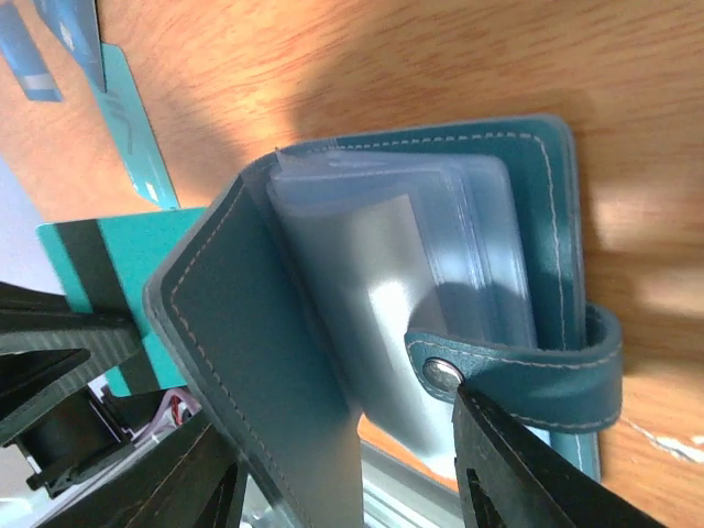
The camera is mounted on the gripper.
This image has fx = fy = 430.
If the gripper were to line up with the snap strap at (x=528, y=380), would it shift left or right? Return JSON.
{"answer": "right"}
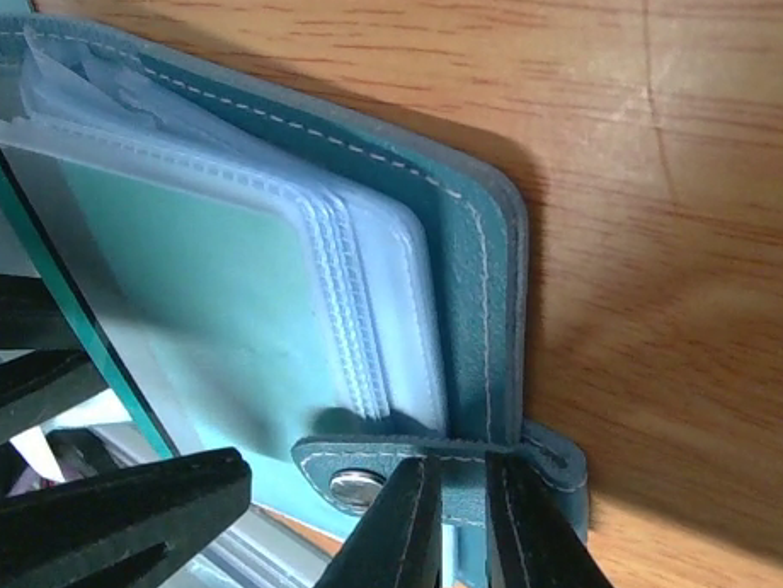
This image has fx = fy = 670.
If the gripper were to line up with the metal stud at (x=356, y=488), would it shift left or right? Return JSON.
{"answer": "left"}
